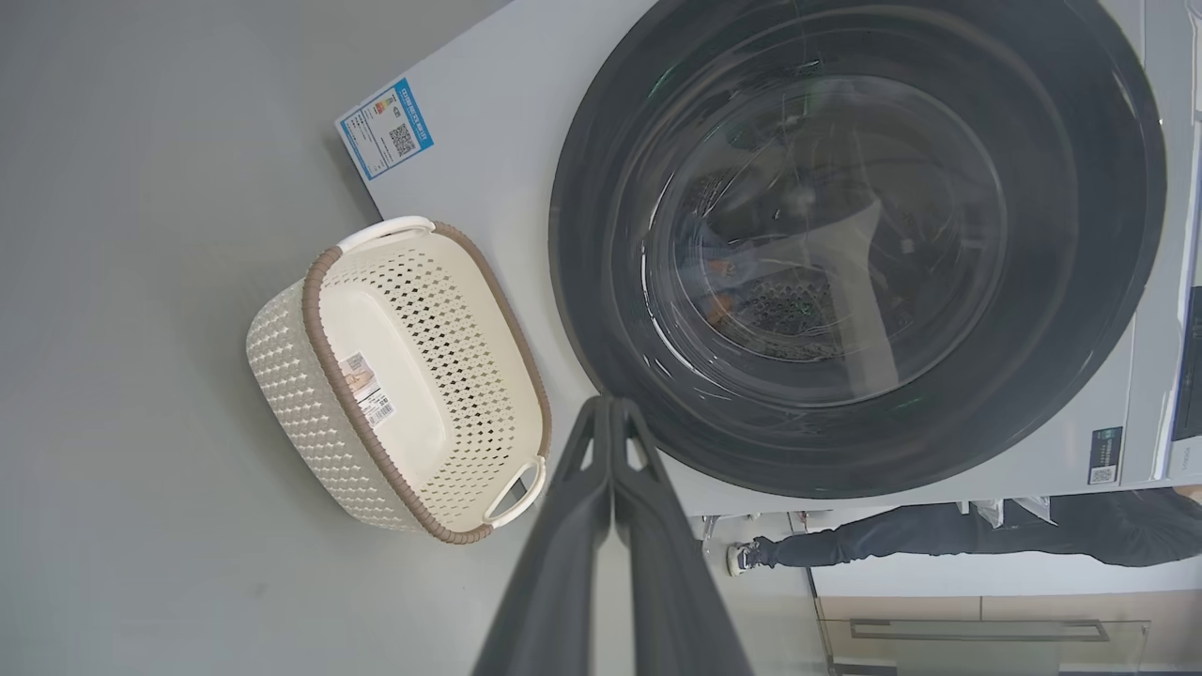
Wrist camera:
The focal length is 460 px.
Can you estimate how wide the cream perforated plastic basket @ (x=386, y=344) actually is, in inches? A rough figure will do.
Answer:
Somewhere near 9 in.
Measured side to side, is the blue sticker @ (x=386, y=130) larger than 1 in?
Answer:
yep
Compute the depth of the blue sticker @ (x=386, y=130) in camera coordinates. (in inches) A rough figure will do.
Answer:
17 in or so.
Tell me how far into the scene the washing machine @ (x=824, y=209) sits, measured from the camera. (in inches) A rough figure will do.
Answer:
It's roughly 15 in from the lens.
